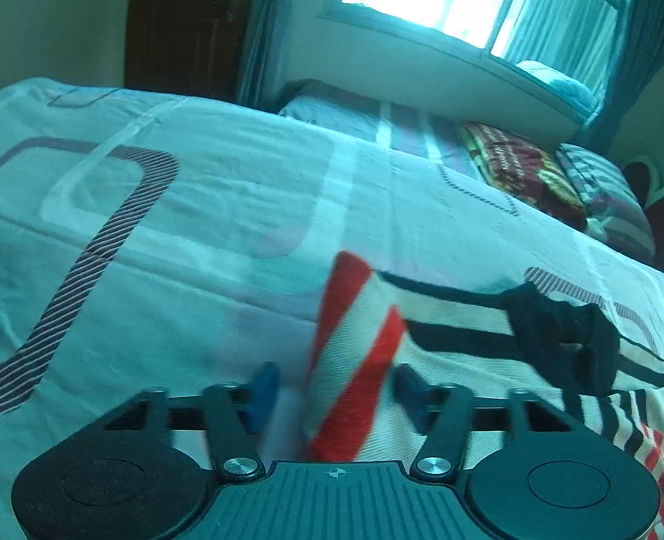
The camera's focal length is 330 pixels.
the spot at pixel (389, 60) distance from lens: 145.9 cm
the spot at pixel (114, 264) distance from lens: 17.8 cm
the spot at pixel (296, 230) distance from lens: 23.6 cm
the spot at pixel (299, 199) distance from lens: 26.2 cm
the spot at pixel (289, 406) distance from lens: 15.1 cm
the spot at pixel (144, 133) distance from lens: 28.7 cm
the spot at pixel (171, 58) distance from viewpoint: 151.8 cm
